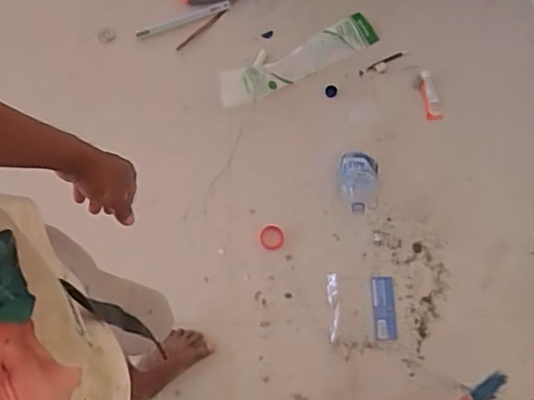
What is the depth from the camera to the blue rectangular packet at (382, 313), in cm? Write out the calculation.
Opposite edges: (381, 276), (386, 341)
Physical size across the line of sight ≈ 15.7 cm
Size in pixels = √((386 - 381)² + (341 - 276)²) = 65 px
Focal length ≈ 580 px
Distance = focal length · physical size / size in pixels = 580 · 15.7 / 65 = 140.1 cm
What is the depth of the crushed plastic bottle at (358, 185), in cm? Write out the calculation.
Opposite edges: (357, 151), (357, 212)
Physical size across the line of sight ≈ 15.4 cm
Size in pixels = 212 - 151 = 61 px
Distance = focal length · physical size / size in pixels = 580 · 15.4 / 61 = 146.4 cm
